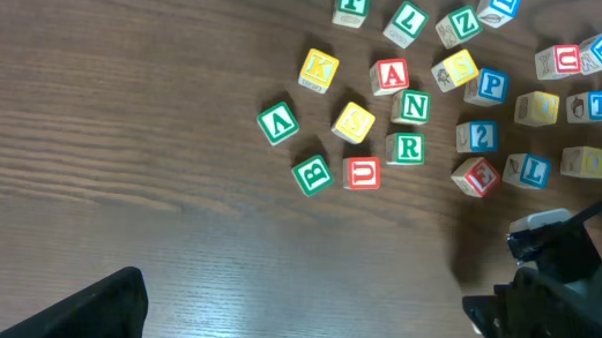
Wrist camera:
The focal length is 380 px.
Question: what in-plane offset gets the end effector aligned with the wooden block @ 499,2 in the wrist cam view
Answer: 18.2 centimetres to the right / 4.6 centimetres up.

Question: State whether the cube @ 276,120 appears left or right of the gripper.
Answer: Left.

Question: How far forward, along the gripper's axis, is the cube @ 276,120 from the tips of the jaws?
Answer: Around 26.0 centimetres.

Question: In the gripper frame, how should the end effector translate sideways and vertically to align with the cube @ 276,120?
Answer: 4.4 centimetres to the left / 5.1 centimetres down.

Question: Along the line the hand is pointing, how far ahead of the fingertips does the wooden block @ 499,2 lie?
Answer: Around 34.9 centimetres.

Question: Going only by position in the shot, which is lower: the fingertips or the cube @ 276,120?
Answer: The fingertips.

